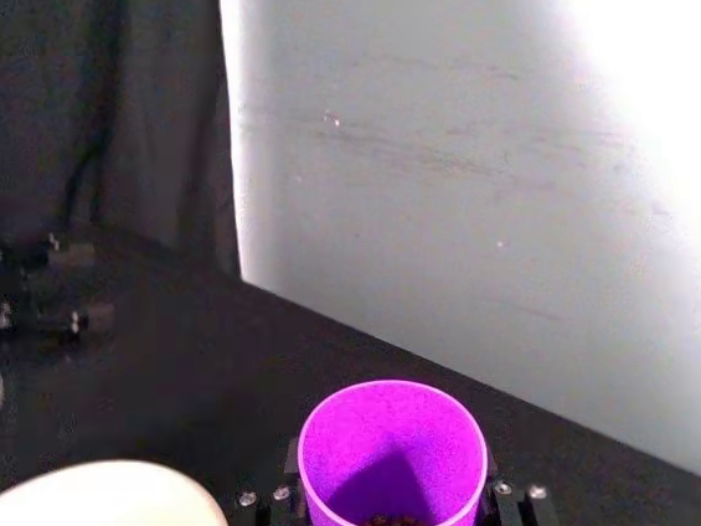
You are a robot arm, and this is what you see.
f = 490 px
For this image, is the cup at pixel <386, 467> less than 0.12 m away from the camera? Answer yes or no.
No.
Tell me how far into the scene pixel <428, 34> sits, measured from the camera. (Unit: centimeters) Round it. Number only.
71
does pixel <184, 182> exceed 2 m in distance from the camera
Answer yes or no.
No.
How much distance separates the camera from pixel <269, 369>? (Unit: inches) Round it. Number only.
19
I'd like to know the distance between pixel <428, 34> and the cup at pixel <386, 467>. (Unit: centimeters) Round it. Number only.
69
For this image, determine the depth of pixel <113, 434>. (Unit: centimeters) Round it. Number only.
38
